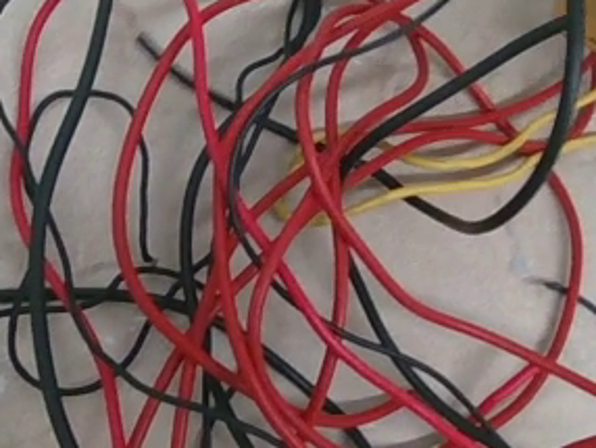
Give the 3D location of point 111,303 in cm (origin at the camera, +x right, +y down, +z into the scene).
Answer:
(-4.7, 2.0, 20.2)

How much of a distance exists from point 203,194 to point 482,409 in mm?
94

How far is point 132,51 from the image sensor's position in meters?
0.224

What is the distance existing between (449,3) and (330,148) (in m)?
0.076

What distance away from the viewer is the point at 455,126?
0.245 metres

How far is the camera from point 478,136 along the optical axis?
24.8 centimetres

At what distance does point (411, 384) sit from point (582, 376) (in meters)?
0.055

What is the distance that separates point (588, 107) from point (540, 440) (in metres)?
0.106

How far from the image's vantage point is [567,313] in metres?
0.240

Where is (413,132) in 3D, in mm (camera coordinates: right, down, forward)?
(33, -27, 241)

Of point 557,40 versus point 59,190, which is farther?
point 557,40

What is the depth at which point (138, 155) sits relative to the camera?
0.215 m

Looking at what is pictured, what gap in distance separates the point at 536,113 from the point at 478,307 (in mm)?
67

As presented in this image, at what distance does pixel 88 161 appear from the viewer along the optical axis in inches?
8.30

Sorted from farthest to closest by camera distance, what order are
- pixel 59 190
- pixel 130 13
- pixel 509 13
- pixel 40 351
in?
pixel 509 13, pixel 130 13, pixel 59 190, pixel 40 351

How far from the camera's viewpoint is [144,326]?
20.1 centimetres

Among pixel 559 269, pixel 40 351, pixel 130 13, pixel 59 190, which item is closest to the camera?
pixel 40 351

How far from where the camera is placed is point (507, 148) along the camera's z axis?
0.249m

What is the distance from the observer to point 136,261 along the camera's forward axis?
0.680 feet

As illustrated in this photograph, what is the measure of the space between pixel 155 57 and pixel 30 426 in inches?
4.11

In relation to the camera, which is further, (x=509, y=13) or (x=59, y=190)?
(x=509, y=13)

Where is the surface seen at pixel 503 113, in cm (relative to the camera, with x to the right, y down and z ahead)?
(6.1, -3.3, 25.2)

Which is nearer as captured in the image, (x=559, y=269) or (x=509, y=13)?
(x=559, y=269)
